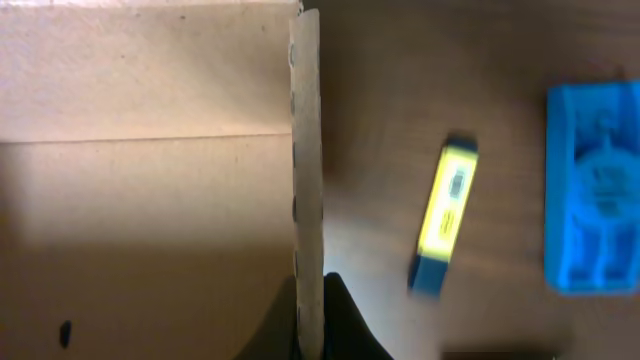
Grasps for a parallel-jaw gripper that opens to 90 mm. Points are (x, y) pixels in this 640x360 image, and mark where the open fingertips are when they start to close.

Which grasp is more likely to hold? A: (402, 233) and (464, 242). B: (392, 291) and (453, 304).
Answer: A

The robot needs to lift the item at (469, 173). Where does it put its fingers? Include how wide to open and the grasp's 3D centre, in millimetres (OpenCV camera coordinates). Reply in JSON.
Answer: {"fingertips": [[408, 212], [467, 226]], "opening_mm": 45, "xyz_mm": [92, 31, 245]}

